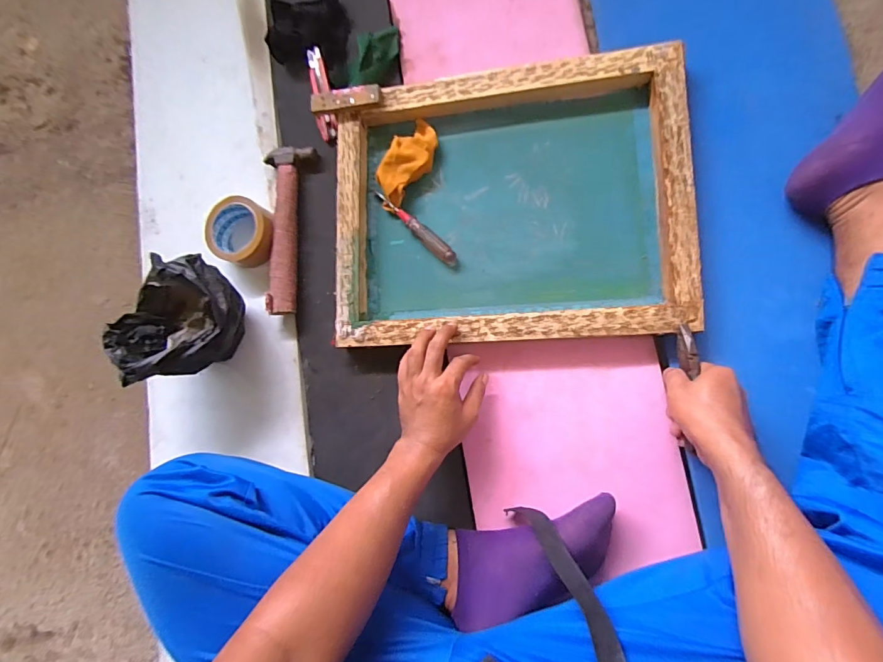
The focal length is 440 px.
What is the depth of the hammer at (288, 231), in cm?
66.9
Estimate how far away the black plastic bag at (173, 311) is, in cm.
63.0
